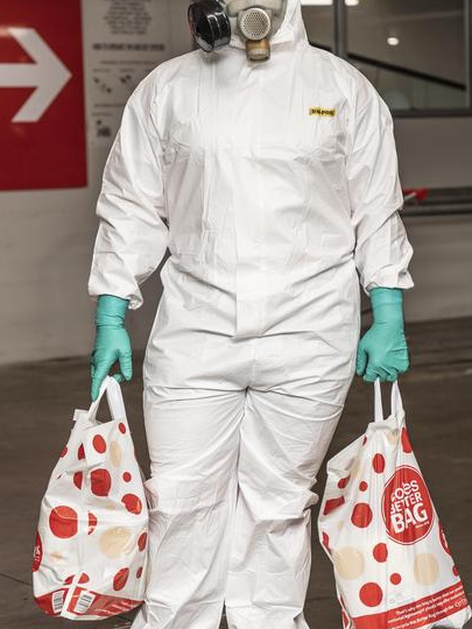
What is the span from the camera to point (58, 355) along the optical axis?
22.4 ft

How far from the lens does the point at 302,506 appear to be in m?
2.56

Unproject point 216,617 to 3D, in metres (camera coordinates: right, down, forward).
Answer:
(-0.04, 0.57, 2.59)

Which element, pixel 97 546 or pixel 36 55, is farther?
pixel 36 55

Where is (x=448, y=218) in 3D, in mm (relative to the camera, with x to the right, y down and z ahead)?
(1236, -559, 7799)

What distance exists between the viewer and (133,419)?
5.45 meters

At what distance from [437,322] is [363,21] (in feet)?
5.79

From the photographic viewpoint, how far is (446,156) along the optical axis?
786 cm

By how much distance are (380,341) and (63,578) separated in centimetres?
74

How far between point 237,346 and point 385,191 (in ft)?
1.41

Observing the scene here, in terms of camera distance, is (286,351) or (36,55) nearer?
(286,351)

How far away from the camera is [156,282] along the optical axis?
6.83 m

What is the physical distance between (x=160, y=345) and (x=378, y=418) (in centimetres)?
43

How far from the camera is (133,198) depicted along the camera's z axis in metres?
2.56

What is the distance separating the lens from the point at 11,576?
3.56 m

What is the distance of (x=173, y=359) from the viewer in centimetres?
250

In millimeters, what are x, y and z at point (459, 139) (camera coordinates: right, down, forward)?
(1326, -1038, 7907)

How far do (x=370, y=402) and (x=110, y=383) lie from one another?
10.5 ft

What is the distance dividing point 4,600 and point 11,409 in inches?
92.3

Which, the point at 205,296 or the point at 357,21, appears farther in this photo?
the point at 357,21

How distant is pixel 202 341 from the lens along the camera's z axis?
249 centimetres
